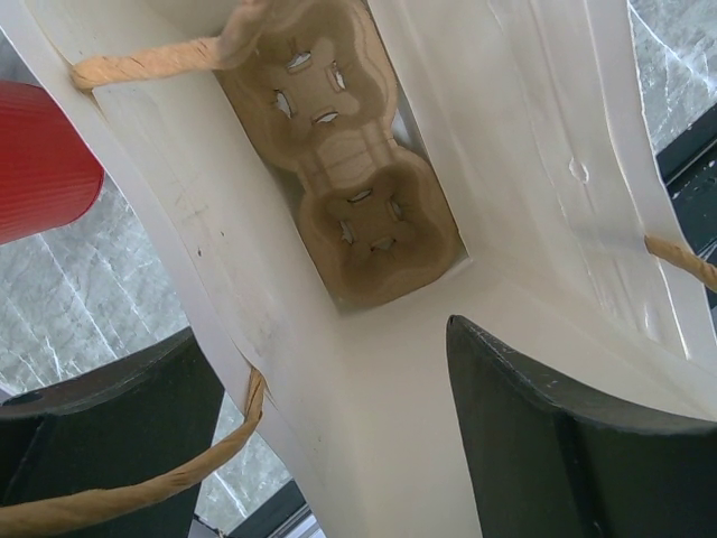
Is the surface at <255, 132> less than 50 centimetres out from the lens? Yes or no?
yes

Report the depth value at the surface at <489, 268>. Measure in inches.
12.7 inches

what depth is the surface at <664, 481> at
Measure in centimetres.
4.9 centimetres

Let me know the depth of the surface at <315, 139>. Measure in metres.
0.311 metres

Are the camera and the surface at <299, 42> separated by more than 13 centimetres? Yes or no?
yes

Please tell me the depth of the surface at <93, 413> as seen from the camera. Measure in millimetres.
71 millimetres

